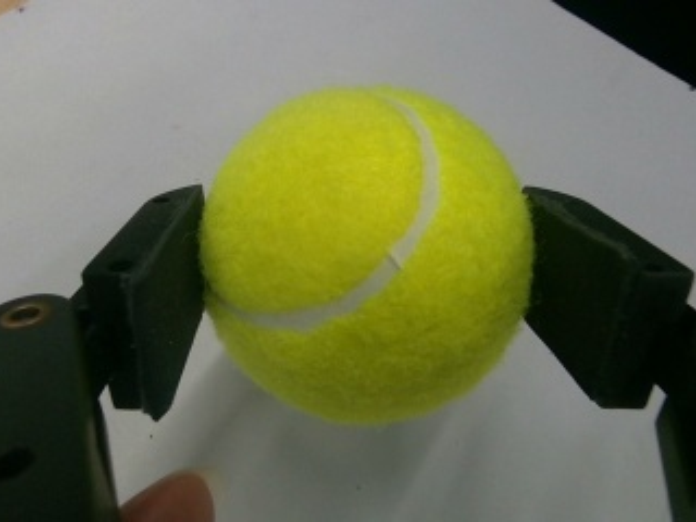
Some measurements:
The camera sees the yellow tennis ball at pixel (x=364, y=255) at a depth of 6 centimeters.
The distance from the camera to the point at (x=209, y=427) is 14 centimeters.
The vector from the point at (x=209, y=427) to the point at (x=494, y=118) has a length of 17 centimeters.
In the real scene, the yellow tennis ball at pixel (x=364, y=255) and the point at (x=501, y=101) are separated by 19 centimeters, point to point.
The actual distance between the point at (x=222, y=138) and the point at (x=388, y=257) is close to 14 centimeters.
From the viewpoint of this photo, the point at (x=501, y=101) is 22 centimeters away.
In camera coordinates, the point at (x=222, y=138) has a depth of 18 centimeters.
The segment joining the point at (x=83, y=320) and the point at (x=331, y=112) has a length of 5 centimeters.
